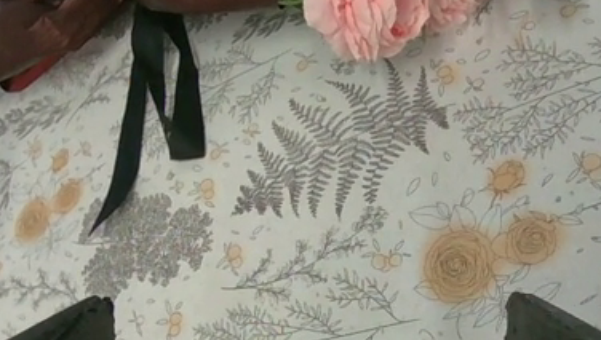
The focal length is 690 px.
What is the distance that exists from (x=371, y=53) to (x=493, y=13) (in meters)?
0.088

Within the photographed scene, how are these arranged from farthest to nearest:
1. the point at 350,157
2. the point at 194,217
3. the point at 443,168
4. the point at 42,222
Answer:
the point at 42,222
the point at 194,217
the point at 350,157
the point at 443,168

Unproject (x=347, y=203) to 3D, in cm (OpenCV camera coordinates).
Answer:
(3.0, 2.1, 43.1)

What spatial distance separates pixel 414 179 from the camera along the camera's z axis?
41.4 centimetres

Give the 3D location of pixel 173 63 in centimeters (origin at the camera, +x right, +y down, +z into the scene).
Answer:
(-10.0, -8.3, 55.5)

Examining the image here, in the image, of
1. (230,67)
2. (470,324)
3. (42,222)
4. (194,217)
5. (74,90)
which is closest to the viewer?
(470,324)

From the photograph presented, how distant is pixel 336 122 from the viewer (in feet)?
1.503

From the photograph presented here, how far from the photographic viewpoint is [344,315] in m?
0.402

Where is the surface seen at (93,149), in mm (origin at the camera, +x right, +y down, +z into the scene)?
(-169, -16, 571)

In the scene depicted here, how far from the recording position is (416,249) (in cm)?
39.6

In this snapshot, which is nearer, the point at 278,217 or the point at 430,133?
the point at 430,133

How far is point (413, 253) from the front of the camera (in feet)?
1.300

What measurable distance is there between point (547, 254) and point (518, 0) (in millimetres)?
161

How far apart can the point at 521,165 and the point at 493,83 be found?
0.186 ft

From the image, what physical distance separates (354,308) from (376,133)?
112 mm

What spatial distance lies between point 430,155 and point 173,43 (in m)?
0.242

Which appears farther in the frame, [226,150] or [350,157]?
[226,150]

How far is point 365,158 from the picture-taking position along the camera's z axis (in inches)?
17.20

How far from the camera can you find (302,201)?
44.8 centimetres

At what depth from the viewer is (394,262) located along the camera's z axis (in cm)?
40.0

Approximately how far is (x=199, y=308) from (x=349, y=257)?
0.113m

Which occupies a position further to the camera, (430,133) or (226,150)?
(226,150)

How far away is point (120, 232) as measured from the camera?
520 millimetres
